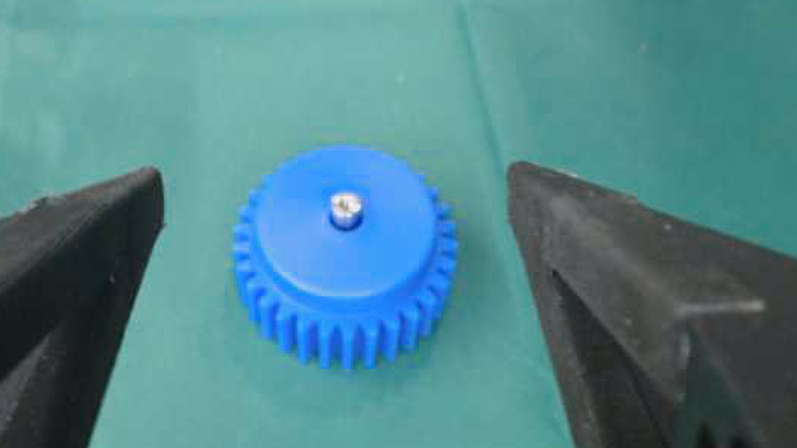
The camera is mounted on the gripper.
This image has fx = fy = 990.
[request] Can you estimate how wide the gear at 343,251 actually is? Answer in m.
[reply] My estimate is 0.09 m.
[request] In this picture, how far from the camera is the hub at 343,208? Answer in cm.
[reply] That's 38 cm.
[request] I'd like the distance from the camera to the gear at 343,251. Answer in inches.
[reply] Somewhere near 15 in.
